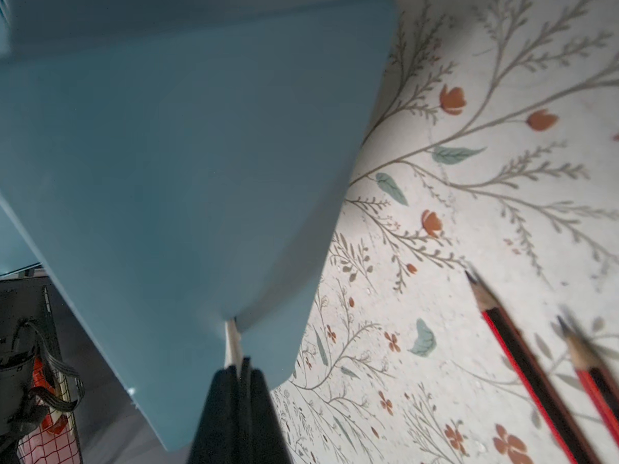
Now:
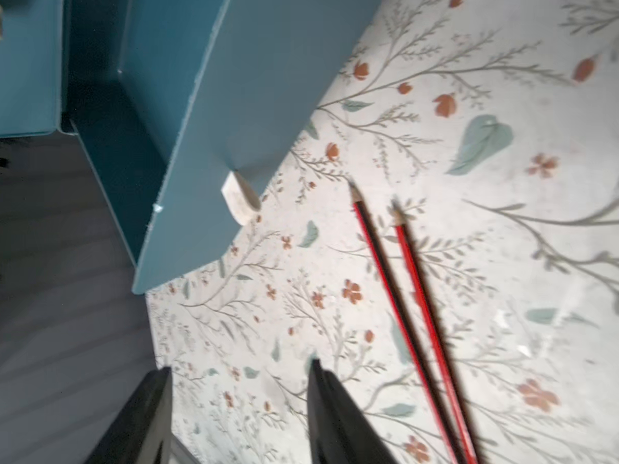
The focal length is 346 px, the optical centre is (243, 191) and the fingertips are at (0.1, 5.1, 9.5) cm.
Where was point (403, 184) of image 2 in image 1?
[576, 288]
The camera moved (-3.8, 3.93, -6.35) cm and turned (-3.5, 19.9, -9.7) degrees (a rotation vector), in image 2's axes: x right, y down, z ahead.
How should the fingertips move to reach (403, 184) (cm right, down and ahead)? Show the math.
Same point in image 1: (576, 288)
Lens distortion: small
Corrected for the turn = (576, 288) rotated by (3.5, -19.9, 9.7) degrees = (381, 282)
Parallax in y = 282 - 184 = 98 px
Pixels from centre = 282 - 191 = 91 px
Depth = (focal length · move down - pixels from centre · move ahead) / parallax = (346 · 3.93 - 91 · (-6.35)) / 98 = (1359.78 - (-577.85)) / 98 = 1937.63 / 98 = 19.8 cm
Right of the camera = (x - centre x) · depth / focal length = (403 - 243) · 19.8 / 346 = 9.2 cm
Down from the camera = (y - centre y) · depth / focal length = (184 - 191) · 19.8 / 346 = -0.4 cm
From the fingertips = (right, down, depth) - fingertips = (9.2, -0.4, 19.8) - (0.1, 5.1, 9.5) = (9.1, -5.5, 10.3) cm
Between the fingers? no
